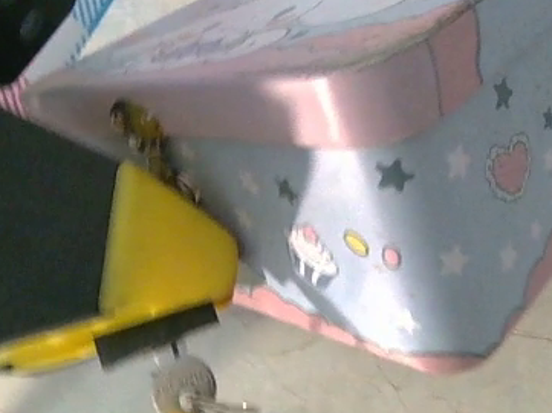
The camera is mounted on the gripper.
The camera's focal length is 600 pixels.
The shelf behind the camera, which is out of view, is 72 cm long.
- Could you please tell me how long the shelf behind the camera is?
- The shelf behind the camera is 72 cm long.
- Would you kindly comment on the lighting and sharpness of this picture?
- The picture is brightly lit, with shiny glare on some surfaces, and it looks somewhat soft and blurry.
- Checking: how far is the spot at pixel <66, 117> from my camera right now? Measure in millimetres.
- ~195 millimeters
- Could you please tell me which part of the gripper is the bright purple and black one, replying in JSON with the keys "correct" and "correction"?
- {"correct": false, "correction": "The gripper part in view is yellow and black, not purple and black."}
- Distance of the key at <191, 393> from the lens? Measure in millimetres.
- ~156 millimeters
- Between the cartoon tin at <459, 164> and the key at <191, 393>, what's the distance? Measure in millimetres.
- ~90 millimeters
- Can you tell how far the spot at pixel <461, 136> is from the camera? Measure in millimetres.
- ~113 millimeters
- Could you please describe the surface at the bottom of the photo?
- It is a pale, light beige or grey surface with faint lines or cracks.
